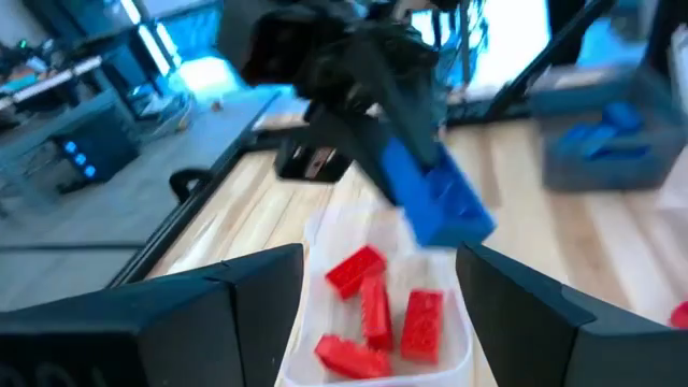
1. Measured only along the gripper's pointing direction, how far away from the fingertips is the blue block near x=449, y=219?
45 millimeters from the fingertips.
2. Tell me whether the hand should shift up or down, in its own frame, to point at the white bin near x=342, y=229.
Go down.
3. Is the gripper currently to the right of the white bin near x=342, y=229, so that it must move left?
yep
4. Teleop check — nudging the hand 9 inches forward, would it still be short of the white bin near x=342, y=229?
yep
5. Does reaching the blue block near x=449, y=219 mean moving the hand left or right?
Right, I think.
